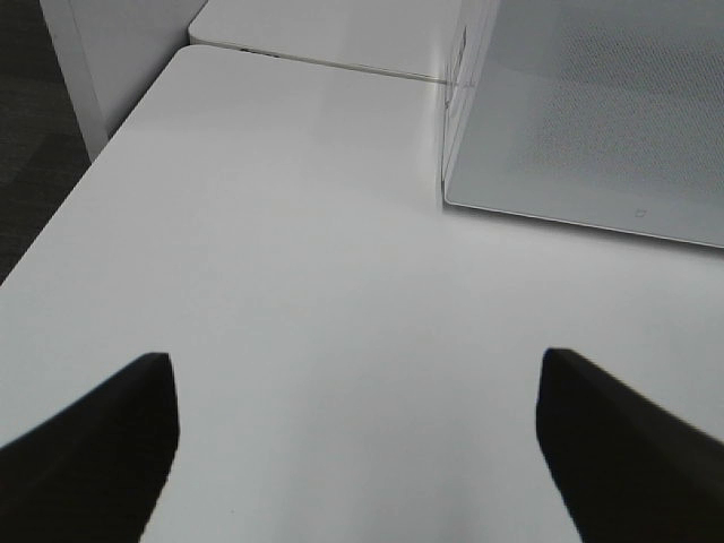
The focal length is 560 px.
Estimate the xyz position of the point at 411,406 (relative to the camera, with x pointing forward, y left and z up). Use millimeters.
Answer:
(399, -37, -114)

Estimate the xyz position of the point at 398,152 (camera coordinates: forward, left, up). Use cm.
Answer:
(59.4, -4.1, 10.1)

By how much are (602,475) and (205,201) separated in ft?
1.549

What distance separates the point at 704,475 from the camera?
0.073 meters

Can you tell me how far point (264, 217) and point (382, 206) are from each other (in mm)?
113

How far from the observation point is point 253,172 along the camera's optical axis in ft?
1.822

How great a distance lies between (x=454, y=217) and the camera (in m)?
0.533

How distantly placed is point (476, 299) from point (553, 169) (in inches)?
5.06

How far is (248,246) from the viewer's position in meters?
0.490

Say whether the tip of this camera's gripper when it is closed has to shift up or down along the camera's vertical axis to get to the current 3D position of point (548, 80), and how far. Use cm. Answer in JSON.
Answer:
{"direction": "up", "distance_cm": 15.5}

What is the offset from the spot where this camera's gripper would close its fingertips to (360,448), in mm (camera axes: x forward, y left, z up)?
(256, 0, -104)

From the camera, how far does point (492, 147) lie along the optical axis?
0.467 meters

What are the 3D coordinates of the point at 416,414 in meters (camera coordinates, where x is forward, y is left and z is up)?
(0.396, -0.040, -0.119)

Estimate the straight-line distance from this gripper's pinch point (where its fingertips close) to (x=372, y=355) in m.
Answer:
0.309

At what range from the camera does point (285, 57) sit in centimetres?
70.9

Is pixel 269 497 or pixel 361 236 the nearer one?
pixel 269 497

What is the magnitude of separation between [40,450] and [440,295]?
0.405m

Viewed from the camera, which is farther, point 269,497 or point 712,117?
point 712,117

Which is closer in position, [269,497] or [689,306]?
[269,497]

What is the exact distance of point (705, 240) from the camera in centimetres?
50.9

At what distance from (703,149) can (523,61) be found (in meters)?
0.165

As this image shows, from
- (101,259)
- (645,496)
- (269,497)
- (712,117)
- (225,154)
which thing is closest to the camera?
(645,496)

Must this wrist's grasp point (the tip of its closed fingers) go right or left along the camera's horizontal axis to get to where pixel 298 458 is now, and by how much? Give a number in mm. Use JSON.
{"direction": "left", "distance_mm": 40}

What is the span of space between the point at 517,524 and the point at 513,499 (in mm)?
15

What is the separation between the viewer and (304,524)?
34.2 cm

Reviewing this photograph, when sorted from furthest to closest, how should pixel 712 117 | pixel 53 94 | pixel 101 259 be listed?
pixel 53 94 > pixel 101 259 > pixel 712 117

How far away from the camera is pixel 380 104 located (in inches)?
25.64
